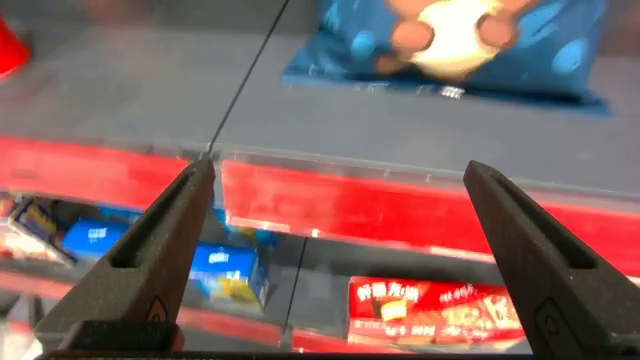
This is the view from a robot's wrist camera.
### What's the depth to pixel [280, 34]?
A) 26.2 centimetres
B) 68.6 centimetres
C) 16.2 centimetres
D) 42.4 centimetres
A

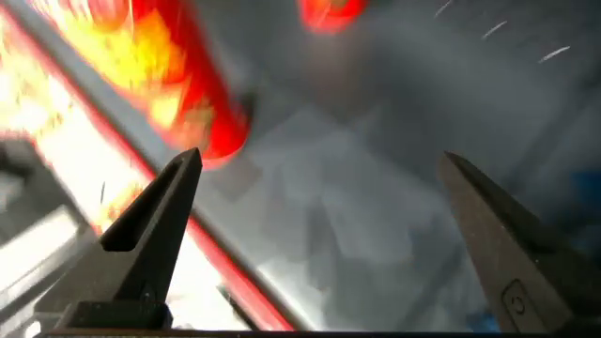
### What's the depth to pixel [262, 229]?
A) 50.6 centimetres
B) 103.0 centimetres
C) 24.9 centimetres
C

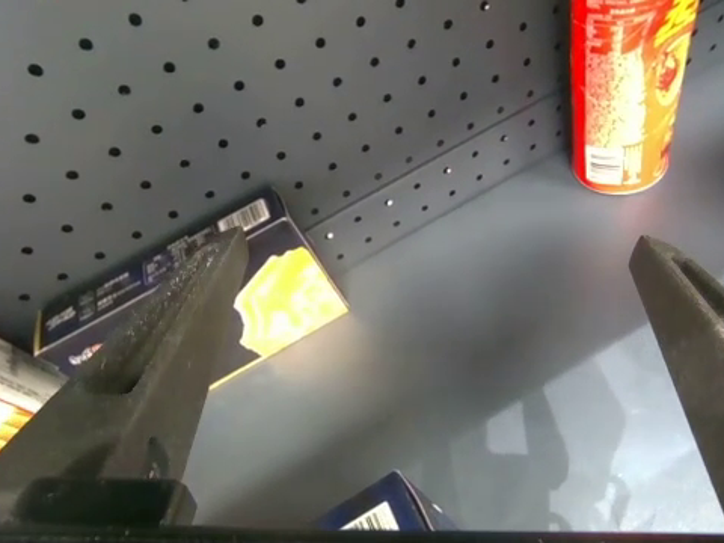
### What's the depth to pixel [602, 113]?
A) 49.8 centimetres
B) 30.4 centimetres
B

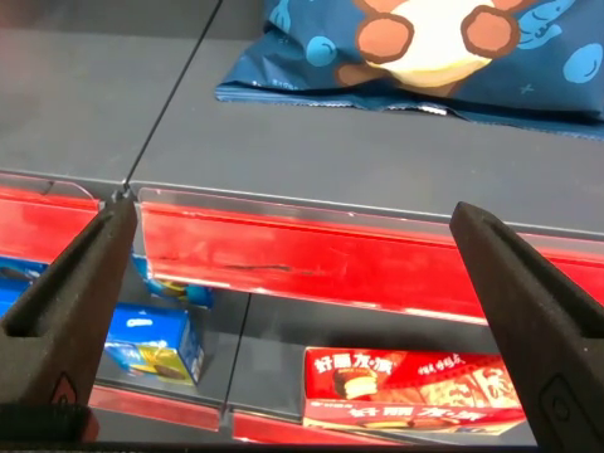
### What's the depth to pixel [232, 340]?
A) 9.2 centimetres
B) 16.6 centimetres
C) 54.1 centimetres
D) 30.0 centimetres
C

